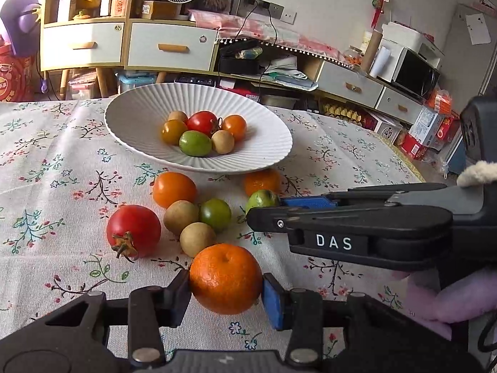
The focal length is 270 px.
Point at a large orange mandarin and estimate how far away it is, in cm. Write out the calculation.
Position in the image: (225, 279)
Endpoints: (189, 279), (262, 279)
Size in pixels = 262 - 189 = 73 px
Physical size: about 3.8 cm
Depth = focal length * physical size / size in pixels = 270 * 3.8 / 73 = 14.1 cm
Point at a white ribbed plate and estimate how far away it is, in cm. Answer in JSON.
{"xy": [133, 124], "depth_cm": 26.9}
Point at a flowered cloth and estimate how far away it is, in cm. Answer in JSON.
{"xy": [36, 185], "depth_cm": 21.0}
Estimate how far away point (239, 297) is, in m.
0.13
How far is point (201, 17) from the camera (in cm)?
89.8
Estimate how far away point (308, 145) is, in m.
0.38
